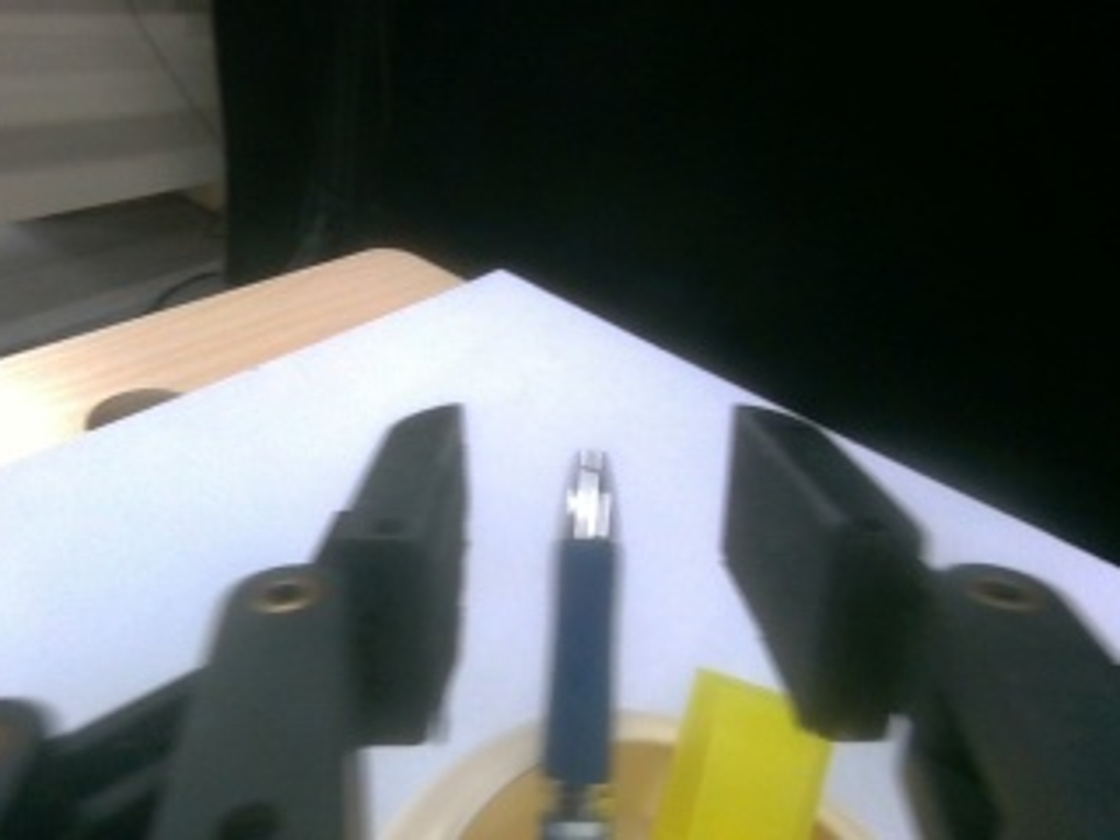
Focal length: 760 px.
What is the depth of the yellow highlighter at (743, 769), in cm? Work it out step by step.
True size ≈ 2.2 cm
Opposite edges: (676, 753), (819, 789)
Size in pixels = √((819 − 676)² + (789 − 753)²) = 147 px
Depth = focal length × true size / size in pixels = 760 × 2.2 / 147 = 11.4 cm
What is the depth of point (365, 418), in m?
0.358
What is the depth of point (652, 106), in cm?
86.4
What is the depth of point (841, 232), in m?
0.754
